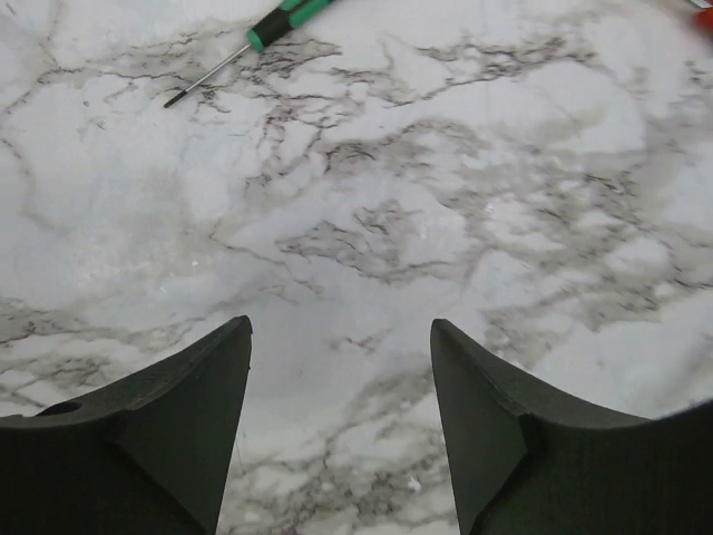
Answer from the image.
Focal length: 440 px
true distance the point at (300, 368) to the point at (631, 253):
202 mm
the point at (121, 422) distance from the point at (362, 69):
199 mm
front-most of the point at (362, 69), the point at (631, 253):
the point at (362, 69)
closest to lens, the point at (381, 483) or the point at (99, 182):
the point at (99, 182)
